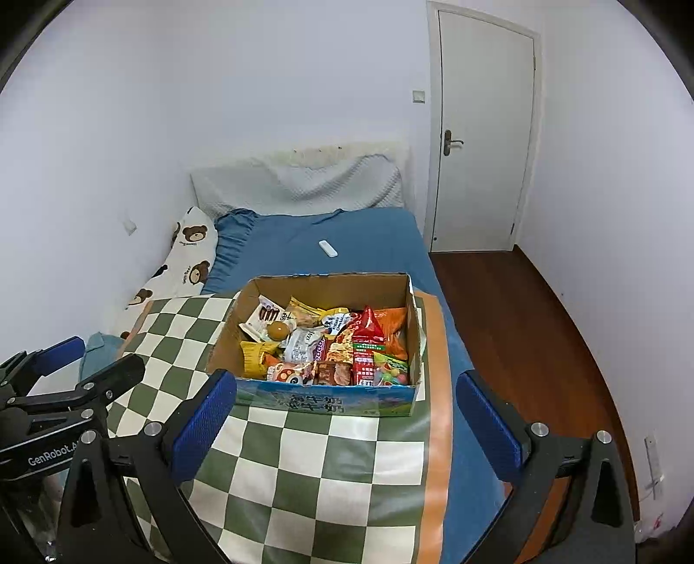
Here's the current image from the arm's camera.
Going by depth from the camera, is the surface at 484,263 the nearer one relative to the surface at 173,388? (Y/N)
N

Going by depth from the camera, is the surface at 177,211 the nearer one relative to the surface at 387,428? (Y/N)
N

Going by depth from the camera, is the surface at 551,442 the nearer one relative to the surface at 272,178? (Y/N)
Y

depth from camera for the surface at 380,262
1.33 metres

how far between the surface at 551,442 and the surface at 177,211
1.94 metres

